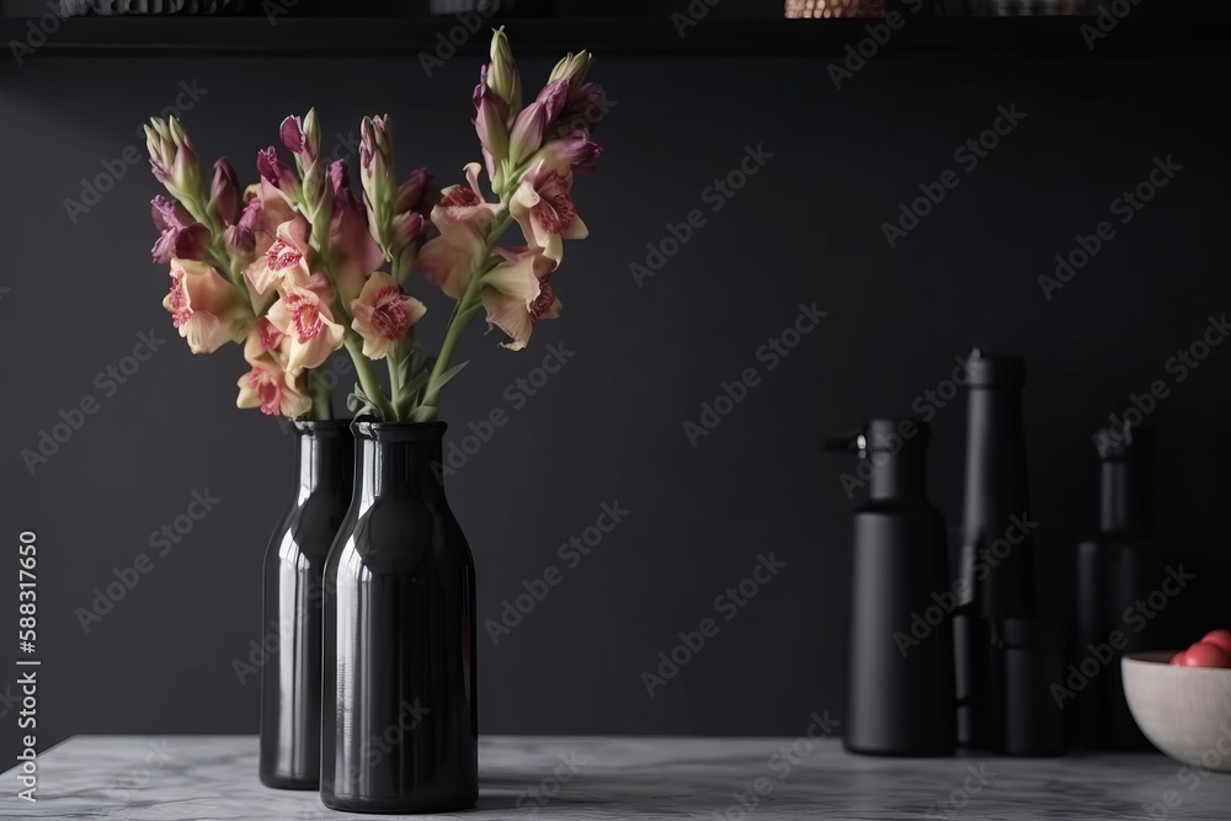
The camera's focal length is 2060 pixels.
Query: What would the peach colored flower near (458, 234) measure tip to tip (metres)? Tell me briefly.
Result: It measures roughly 0.08 metres.
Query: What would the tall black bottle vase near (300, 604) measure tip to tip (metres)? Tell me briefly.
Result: It measures roughly 0.25 metres.
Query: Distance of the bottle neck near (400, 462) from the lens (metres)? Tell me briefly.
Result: Close to 1.32 metres.
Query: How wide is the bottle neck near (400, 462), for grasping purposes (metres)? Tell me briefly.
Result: My estimate is 0.06 metres.
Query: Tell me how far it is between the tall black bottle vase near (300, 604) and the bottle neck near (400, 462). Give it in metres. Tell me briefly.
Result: Around 0.15 metres.
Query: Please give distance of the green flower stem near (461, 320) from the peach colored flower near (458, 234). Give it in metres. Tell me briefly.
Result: Roughly 0.06 metres in a straight line.
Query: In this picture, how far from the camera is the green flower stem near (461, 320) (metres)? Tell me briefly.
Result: Depth: 1.35 metres.
